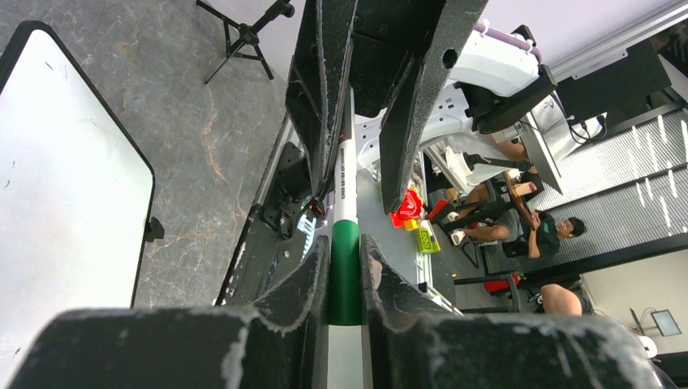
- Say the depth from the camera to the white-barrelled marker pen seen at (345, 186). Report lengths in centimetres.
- 15.2cm
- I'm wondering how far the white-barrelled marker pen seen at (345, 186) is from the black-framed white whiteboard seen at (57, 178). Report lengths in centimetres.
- 23.2cm
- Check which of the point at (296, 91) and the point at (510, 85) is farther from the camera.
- The point at (510, 85)
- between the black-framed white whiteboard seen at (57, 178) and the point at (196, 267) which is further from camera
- The point at (196, 267)
